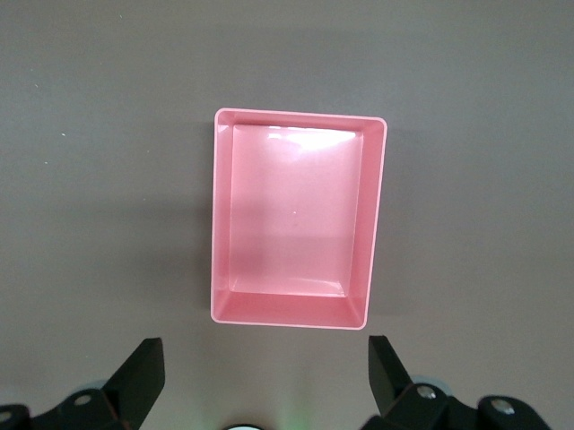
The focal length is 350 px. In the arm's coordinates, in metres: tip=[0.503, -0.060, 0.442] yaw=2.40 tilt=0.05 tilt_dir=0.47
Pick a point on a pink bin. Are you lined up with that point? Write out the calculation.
Pink bin: pixel (296, 219)
Going straight down, the gripper lands at: (285, 208)
Offset right in the picture ≈ 0.020 m
Offset up in the picture ≈ -0.019 m
Picture right, in the arm's axes = (cos(yaw), sin(yaw)) = (cos(2.40), sin(2.40)) = (-0.737, 0.675)
Picture up, in the arm's axes = (-sin(yaw), cos(yaw)) = (-0.675, -0.737)
Move = offset right · picture right + offset up · picture up = 0.020 · (-0.737, 0.675) + (-0.019) · (-0.675, -0.737) = (-0.002, 0.028) m
Goal = tip + move = (0.503, -0.060) + (-0.002, 0.028) = (0.501, -0.032) m
Length of the move = √((-0.002)² + 0.028²) = 0.028 m
Lined up (within 0.02 m)? 0.028 ≥ 0.02, so no
